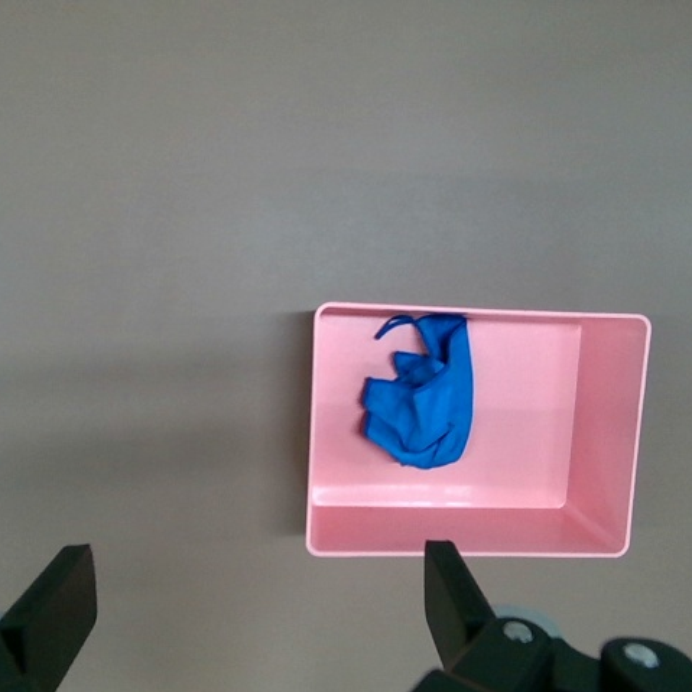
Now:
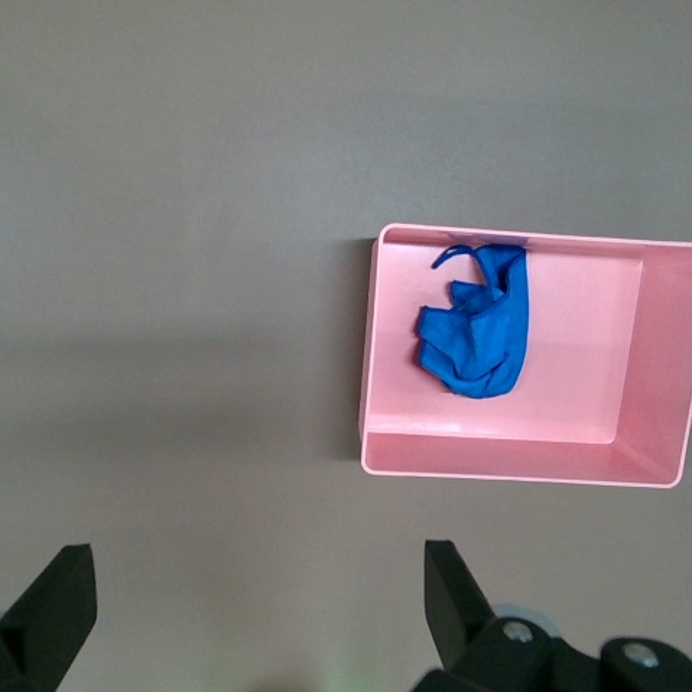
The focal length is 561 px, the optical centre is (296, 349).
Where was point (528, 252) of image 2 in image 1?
[468, 320]
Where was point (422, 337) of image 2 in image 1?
[367, 408]
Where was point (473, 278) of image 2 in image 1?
[415, 348]
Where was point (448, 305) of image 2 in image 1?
[392, 375]
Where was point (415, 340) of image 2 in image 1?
[361, 411]
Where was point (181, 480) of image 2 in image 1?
[123, 563]
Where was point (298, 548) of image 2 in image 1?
[248, 629]
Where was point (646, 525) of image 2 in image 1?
[601, 589]
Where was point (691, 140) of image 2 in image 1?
[618, 211]
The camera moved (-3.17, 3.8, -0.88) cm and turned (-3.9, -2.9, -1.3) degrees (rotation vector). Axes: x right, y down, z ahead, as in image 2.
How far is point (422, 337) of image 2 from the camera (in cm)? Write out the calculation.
Same point in image 1: (367, 408)
Lens distortion: small
Without the rotation = (367, 408) rotated by (3.9, 2.9, 1.3) degrees = (395, 372)
Disparity in y = 372 - 337 = 35 px
Pixels from centre = 372 - 349 = 23 px
Depth = (focal length * move down - pixels from centre * move ahead) / disparity = (561 * 3.8 - 23 * (-0.88)) / 35 = (2131.8 - (-20.24)) / 35 = 2152.04 / 35 = 61.5 cm
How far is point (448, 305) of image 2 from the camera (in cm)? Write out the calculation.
Same point in image 1: (392, 375)
Lens distortion: small
Without the rotation = (392, 375) rotated by (3.9, 2.9, 1.3) degrees = (421, 339)
Disparity in y = 339 - 305 = 34 px
Pixels from centre = 339 - 349 = -10 px
Depth = (focal length * move down - pixels from centre * move ahead) / disparity = (561 * 3.8 - (-10) * (-0.88)) / 34 = (2131.8 - 8.8) / 34 = 2123 / 34 = 62.4 cm
